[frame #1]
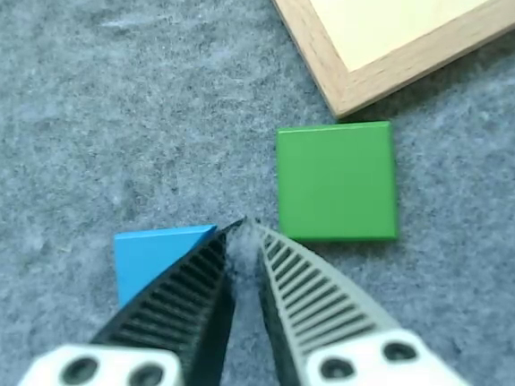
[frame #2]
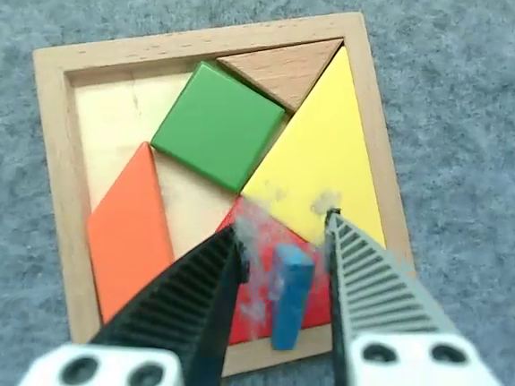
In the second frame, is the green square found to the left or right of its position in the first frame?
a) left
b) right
a)

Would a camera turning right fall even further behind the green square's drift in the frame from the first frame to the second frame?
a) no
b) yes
b)

